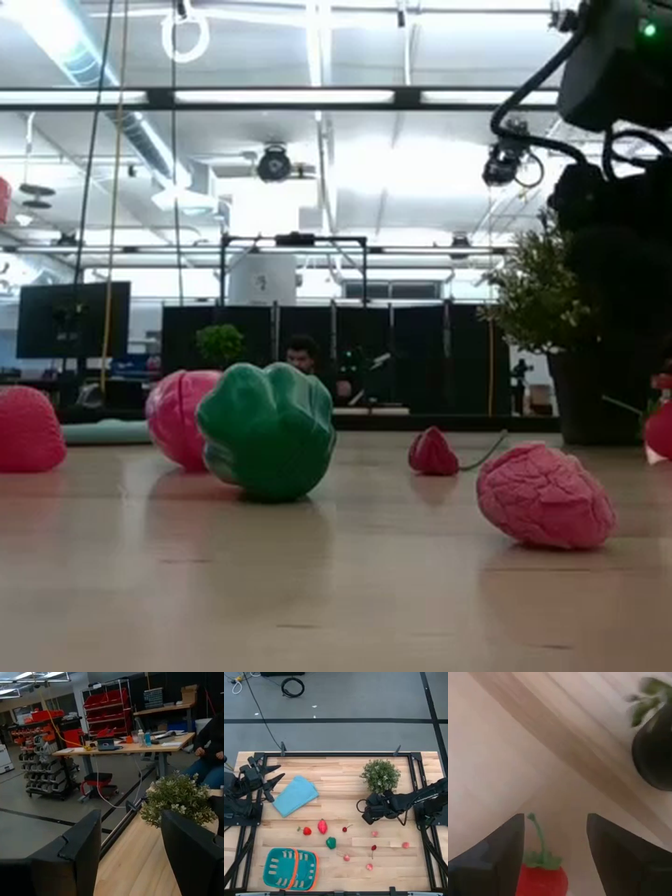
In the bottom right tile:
What is the current distance between the fingertips and the green stem at (542, 858) in centimetres? Reply in plain English. About 5.9 cm from the green stem at (542, 858).
